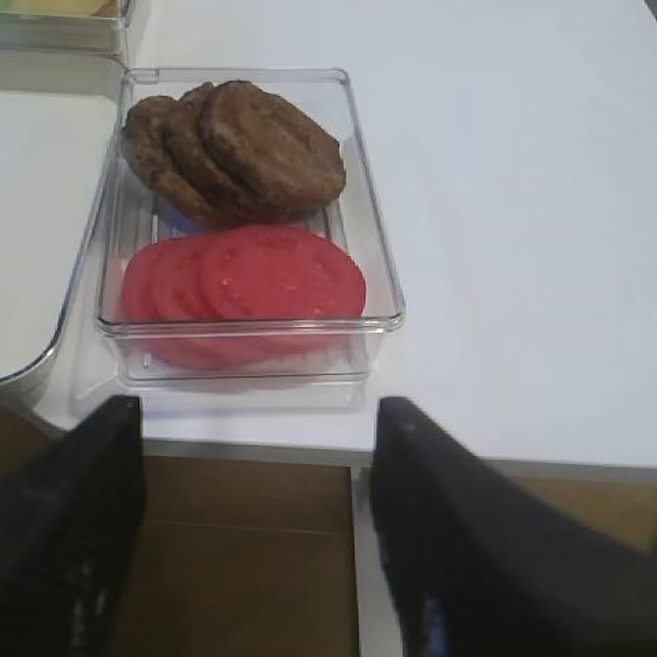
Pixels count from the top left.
**From where the fingers are now, what move reaches the patty near <256, 136>? Give all three directions. Reply in plain English.**
To bring the fingertips to the patty near <256, 136>, the gripper must move 0.1 centimeters to the left, 2.2 centimeters up and 26.3 centimeters forward.

